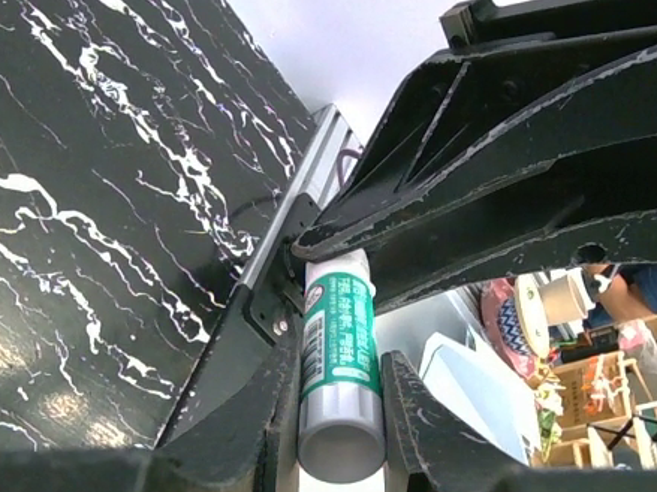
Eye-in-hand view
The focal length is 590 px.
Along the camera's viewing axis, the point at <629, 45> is 143 mm out.
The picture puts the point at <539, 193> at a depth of 177 mm.
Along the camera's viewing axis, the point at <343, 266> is 170 mm out.
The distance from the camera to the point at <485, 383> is 767 mm.
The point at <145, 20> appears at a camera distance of 553 mm.
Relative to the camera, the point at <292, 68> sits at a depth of 770 mm.
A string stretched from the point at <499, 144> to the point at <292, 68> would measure 654 mm.
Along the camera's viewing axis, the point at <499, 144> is 154 mm out.
